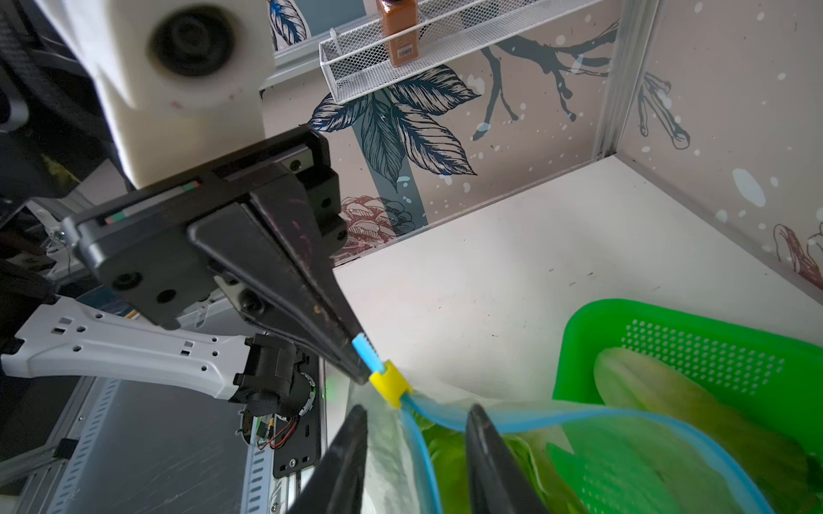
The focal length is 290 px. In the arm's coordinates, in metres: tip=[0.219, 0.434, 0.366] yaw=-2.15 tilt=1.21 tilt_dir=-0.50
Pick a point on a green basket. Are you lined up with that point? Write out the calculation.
Green basket: at (752, 379)
Spot straight below the gripper: (475, 503)
Error right in the picture ~ 0.322 m
Error up in the picture ~ 0.097 m
Picture right, in the arm's axes = (cos(yaw), sin(yaw)) = (cos(-2.15), sin(-2.15)) = (-0.547, -0.837)
Picture up, in the arm's axes = (-sin(yaw), cos(yaw)) = (0.837, -0.547)
Move = error right * picture right + error up * picture up = 0.322 * (-0.547, -0.837) + 0.097 * (0.837, -0.547) = (-0.095, -0.323) m
New position = tip + move = (0.219, 0.434) + (-0.095, -0.323) = (0.124, 0.111) m
Distance to move = sqrt((-0.095)**2 + (-0.323)**2) = 0.337 m
Lined up (within 0.02 m)? 0.337 >= 0.02, so no
